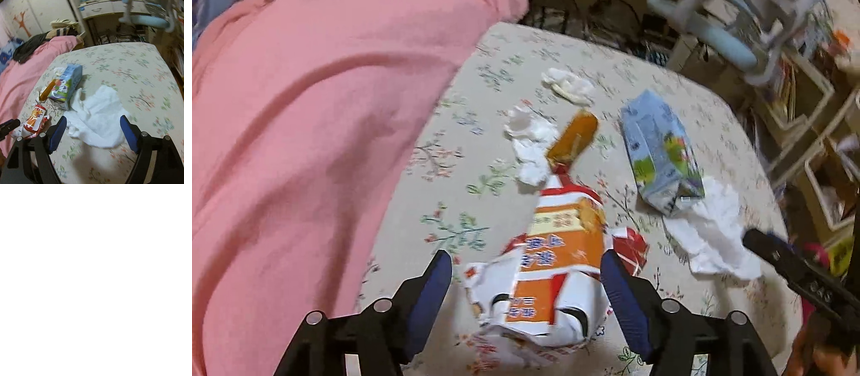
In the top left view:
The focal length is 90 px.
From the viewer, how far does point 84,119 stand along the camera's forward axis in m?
0.159

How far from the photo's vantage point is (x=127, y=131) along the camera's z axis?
8.4 cm

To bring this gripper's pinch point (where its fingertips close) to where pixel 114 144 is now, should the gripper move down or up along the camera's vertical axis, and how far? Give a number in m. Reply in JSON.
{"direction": "down", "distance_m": 0.045}

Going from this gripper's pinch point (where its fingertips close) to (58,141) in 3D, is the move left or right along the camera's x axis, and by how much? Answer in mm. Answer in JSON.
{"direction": "left", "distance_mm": 39}

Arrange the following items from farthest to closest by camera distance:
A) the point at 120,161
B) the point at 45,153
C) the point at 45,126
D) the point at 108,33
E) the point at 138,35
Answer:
the point at 108,33 > the point at 138,35 > the point at 45,126 > the point at 120,161 > the point at 45,153

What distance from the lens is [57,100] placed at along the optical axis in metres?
0.172

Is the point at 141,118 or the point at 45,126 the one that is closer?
the point at 141,118

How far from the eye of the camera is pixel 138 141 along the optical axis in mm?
62

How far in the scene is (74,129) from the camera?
155 mm

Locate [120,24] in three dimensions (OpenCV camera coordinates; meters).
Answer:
(0.480, -1.168, 1.110)

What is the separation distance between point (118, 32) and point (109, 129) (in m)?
1.556

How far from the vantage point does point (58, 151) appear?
5.34 inches

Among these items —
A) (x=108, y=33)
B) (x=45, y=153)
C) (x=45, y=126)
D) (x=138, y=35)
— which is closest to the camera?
(x=45, y=153)

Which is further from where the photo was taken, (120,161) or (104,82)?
(104,82)

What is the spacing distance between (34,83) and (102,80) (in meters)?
0.315

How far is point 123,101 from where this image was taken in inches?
6.73

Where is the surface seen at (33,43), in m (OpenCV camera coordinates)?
(-0.574, -0.486, 0.617)

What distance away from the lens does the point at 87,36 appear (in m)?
1.042

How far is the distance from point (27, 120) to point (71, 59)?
0.991ft

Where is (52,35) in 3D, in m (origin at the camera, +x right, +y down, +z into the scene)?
(-0.369, -0.528, 0.617)

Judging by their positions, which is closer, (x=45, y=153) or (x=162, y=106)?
(x=45, y=153)

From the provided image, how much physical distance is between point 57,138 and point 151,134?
0.143 metres

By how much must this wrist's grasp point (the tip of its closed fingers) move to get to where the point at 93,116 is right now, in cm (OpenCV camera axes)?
(0.0, 0.5, 3.3)

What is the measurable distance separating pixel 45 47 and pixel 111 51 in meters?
0.576

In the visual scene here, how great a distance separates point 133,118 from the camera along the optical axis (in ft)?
0.463

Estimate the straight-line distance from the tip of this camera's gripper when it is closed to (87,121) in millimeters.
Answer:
33

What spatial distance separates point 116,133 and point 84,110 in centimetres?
7.6
